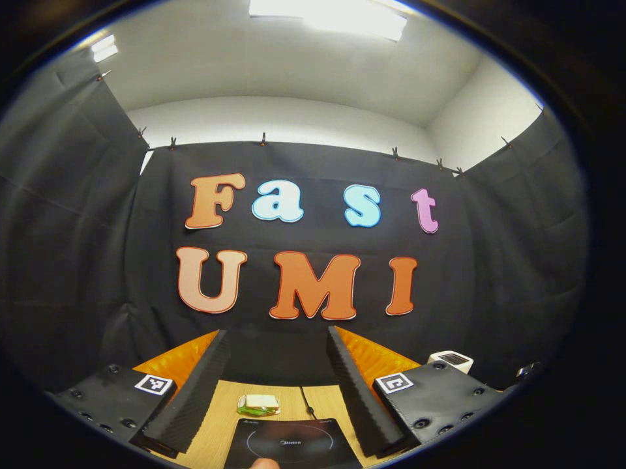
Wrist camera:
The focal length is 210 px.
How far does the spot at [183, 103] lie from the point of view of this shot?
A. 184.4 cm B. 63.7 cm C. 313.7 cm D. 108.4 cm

A.

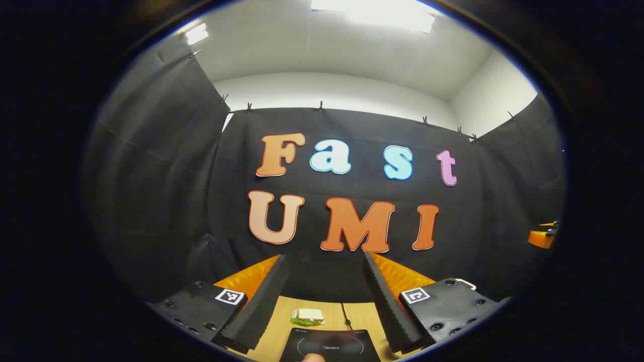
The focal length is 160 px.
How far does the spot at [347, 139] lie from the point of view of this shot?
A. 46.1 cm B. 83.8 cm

B.

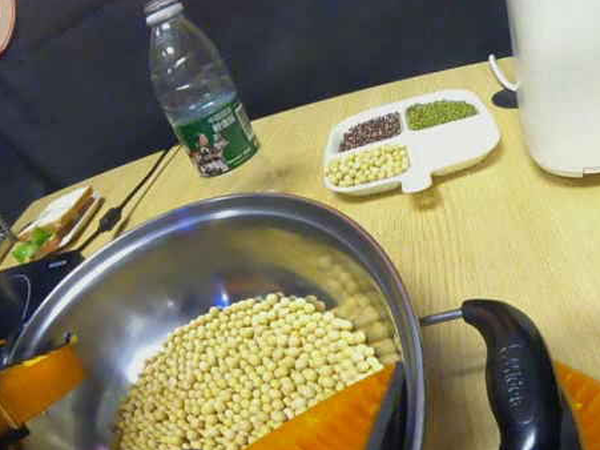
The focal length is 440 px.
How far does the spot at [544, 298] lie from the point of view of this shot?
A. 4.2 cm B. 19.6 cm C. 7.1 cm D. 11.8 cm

B.

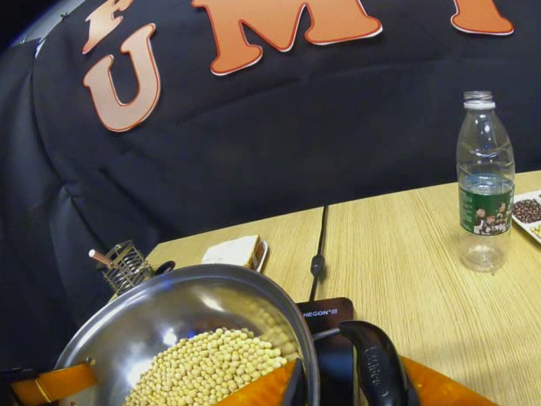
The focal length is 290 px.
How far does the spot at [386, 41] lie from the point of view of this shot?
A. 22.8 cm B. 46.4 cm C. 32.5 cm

B.

